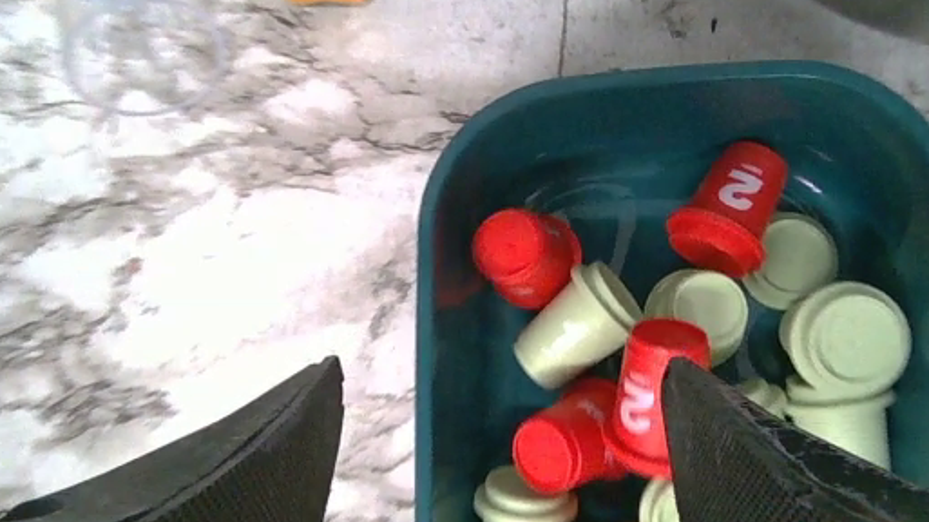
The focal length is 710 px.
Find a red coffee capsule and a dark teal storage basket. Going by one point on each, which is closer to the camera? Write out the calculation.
Red coffee capsule: pixel (636, 435), depth ≈ 21.8 cm
Dark teal storage basket: pixel (614, 147), depth ≈ 26.9 cm
Depths: 21.8 < 26.9
Closer: red coffee capsule
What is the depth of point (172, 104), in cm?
32.7
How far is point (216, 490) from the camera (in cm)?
8.5
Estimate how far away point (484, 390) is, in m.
0.271
